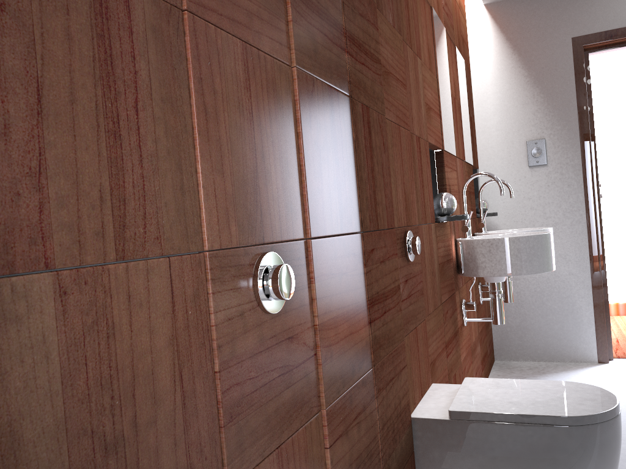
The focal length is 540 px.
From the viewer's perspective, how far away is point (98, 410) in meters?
0.53

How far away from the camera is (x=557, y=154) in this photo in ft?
3.59

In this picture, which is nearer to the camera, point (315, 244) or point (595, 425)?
point (315, 244)

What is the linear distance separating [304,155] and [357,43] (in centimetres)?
41

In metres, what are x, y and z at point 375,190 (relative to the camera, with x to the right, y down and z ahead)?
(0.14, -0.10, 1.25)

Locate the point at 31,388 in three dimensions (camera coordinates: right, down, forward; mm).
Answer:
(-243, 133, 467)

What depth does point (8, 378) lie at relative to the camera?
45cm

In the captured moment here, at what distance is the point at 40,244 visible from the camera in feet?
1.60

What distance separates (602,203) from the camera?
1065 mm

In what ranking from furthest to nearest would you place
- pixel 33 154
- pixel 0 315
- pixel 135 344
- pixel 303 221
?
pixel 303 221 → pixel 135 344 → pixel 33 154 → pixel 0 315

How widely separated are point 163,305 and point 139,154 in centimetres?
17

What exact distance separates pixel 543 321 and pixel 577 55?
0.54 meters

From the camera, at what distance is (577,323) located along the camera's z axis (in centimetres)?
109

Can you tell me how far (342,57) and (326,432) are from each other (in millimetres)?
805

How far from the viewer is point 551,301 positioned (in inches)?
43.7

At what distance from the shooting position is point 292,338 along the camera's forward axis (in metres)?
0.92

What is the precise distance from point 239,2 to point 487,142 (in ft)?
1.96

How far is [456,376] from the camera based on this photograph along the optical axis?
47.0 inches

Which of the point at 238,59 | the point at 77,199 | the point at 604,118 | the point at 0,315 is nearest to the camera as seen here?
the point at 0,315

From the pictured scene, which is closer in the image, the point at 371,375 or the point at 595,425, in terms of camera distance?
the point at 595,425

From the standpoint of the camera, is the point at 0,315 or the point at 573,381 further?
the point at 573,381

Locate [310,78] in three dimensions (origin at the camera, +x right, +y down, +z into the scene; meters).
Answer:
(-0.01, -0.30, 1.05)

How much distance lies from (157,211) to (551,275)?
32.6 inches
